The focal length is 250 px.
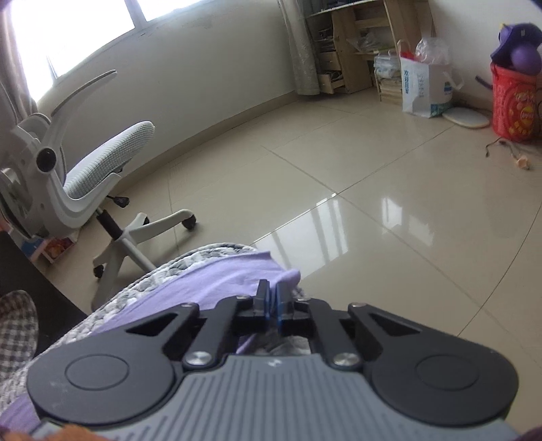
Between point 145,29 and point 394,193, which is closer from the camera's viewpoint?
point 394,193

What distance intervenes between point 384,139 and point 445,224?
1.982 feet

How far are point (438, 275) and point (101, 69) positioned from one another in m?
2.143

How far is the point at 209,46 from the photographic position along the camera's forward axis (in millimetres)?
1475

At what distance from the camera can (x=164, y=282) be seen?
0.205 metres

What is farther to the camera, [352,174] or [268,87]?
[268,87]

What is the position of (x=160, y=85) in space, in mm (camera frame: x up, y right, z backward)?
(1003, -803, -1489)

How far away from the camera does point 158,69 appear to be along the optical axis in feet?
4.659

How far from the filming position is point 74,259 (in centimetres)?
122.3

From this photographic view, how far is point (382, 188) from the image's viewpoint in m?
0.808

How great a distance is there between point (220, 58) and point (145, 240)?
4.805ft

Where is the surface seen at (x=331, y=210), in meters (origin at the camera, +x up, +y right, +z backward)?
(0.049, 0.195, -0.813)

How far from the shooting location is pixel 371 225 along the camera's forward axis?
70.6 centimetres

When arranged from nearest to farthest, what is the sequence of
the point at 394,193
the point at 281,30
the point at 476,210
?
the point at 476,210
the point at 394,193
the point at 281,30

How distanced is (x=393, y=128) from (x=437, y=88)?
0.355 metres

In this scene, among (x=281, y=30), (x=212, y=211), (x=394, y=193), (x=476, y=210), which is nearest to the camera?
(x=476, y=210)

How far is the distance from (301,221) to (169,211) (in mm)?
713

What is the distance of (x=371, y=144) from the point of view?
1.046 m

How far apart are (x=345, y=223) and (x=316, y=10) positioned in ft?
6.007

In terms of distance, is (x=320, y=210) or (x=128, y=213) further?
(x=128, y=213)

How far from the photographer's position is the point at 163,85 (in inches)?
59.02

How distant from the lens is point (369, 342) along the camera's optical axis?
0.066 m

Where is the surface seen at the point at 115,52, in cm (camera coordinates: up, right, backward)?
(121.9, -110.4, -120.7)
